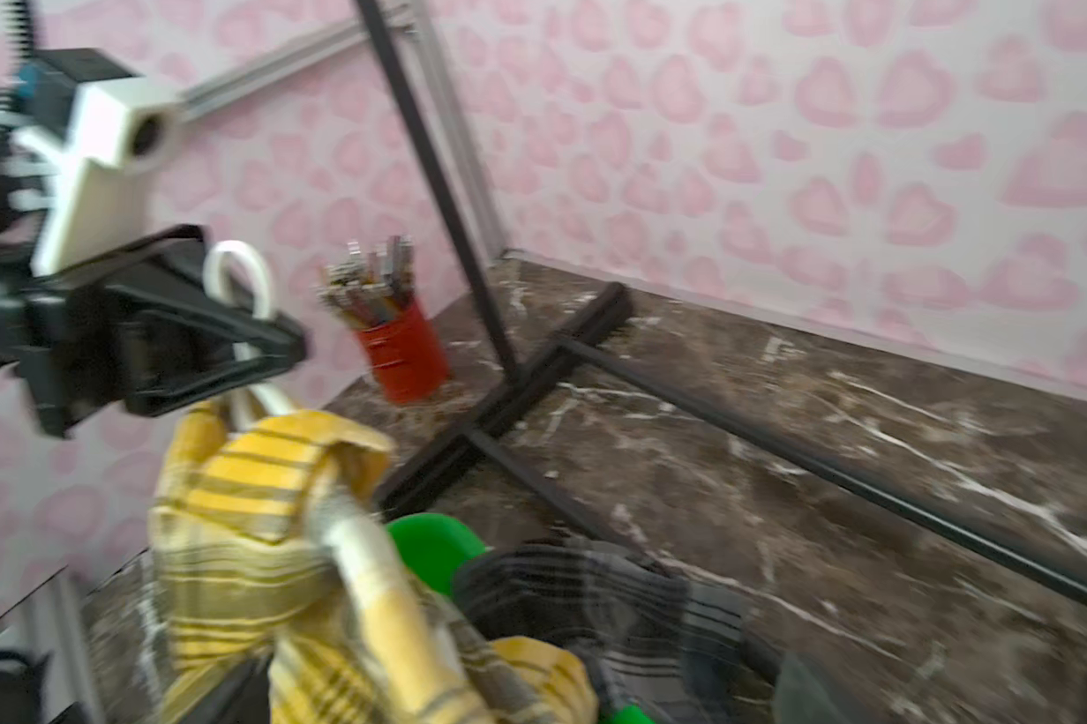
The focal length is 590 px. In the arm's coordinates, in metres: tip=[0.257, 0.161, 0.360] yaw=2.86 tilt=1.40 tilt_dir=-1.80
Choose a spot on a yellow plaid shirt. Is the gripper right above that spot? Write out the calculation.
Yellow plaid shirt: pixel (431, 720)
Where the gripper would land: below the picture
Error right in the picture ≈ -0.058 m
Error up in the picture ≈ 0.025 m
Picture right, in the arm's axes = (cos(yaw), sin(yaw)) = (cos(2.86), sin(2.86)) = (-0.961, 0.278)
Picture up, in the arm's axes = (-sin(yaw), cos(yaw)) = (-0.278, -0.961)
Move = error right × picture right + error up × picture up = -0.058 × (-0.961, 0.278) + 0.025 × (-0.278, -0.961) = (0.049, -0.040) m
Goal = tip + move = (0.257, 0.161) + (0.049, -0.040) = (0.306, 0.121) m
Distance to move = √(0.049² + (-0.040)²) = 0.063 m
Lined up (within 0.02 m)? 0.063 ≥ 0.02, so no
